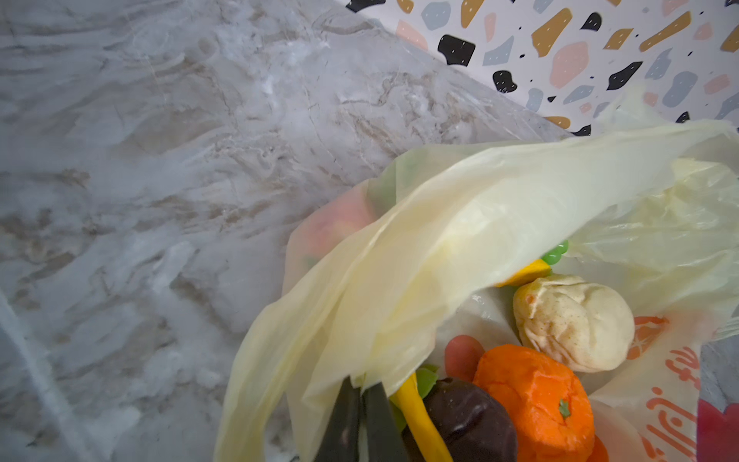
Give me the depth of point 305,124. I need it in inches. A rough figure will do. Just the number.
9

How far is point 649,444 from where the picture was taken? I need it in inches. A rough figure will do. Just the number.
6

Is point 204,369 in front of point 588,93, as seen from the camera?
yes

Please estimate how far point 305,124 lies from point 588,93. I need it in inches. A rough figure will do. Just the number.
19

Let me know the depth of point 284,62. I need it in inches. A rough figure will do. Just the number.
9

